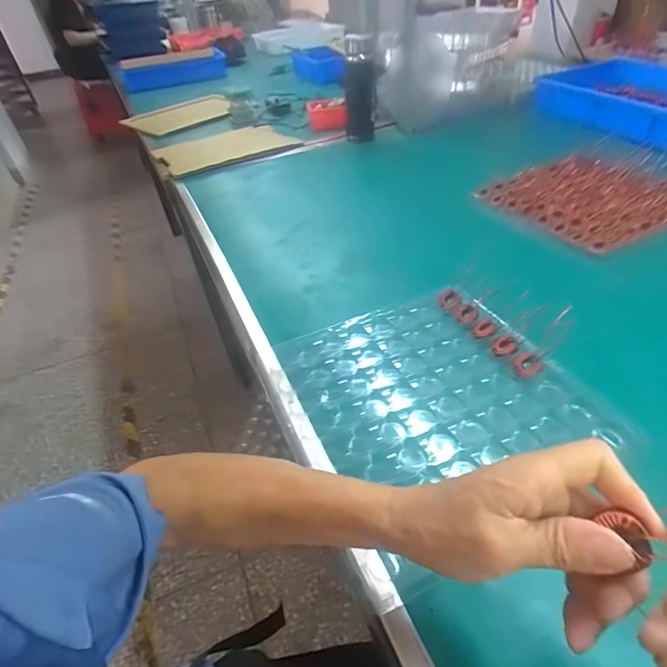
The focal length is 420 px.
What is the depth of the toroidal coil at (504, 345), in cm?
47.4
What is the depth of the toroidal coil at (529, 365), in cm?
44.9
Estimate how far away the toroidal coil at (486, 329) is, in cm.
49.7
